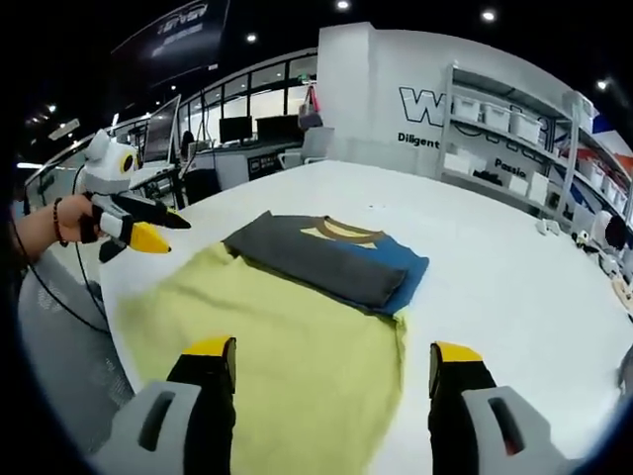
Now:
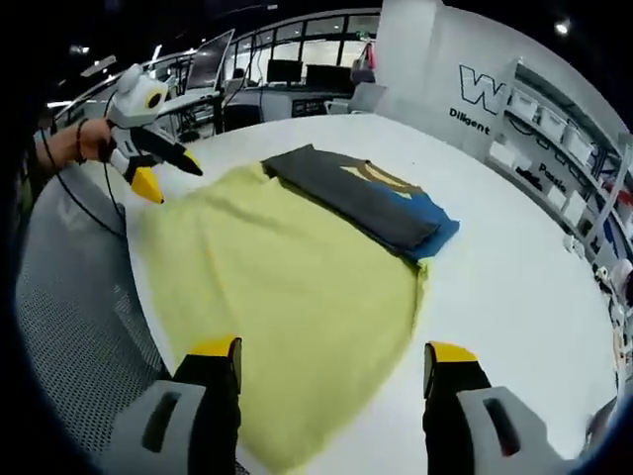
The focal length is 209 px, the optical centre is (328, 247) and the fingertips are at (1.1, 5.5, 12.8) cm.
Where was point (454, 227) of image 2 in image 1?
[424, 264]
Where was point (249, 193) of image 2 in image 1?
[217, 278]
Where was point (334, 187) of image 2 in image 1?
[297, 256]
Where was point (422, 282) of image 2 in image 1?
[401, 335]
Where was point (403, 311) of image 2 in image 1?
[387, 369]
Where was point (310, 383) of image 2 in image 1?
[314, 454]
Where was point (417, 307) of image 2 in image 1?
[401, 360]
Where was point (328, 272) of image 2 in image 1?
[307, 349]
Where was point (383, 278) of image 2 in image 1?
[361, 342]
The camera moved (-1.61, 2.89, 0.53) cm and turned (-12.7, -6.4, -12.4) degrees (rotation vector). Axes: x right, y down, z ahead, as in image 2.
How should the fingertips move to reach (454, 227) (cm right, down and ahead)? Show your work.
In image 1: (424, 264)
Lens distortion: too large to triangulate
Depth ≈ 29.0 cm
Right of the camera ≈ 20.1 cm
Down from the camera ≈ -3.2 cm
Offset = (right, down, depth) − fingertips = (20.1, -3.2, 29.0) − (1.1, 5.5, 12.8) = (19.0, -8.7, 16.2) cm
If I closed now, would that point be between the fingertips? no
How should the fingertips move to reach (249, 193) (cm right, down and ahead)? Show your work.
In image 1: (217, 278)
Lens distortion: too large to triangulate
Depth ≈ 28.1 cm
Right of the camera ≈ -11.4 cm
Down from the camera ≈ -7.8 cm
Offset = (right, down, depth) − fingertips = (-11.4, -7.8, 28.1) − (1.1, 5.5, 12.8) = (-12.5, -13.3, 15.3) cm
If I closed now, would that point be between the fingertips? no
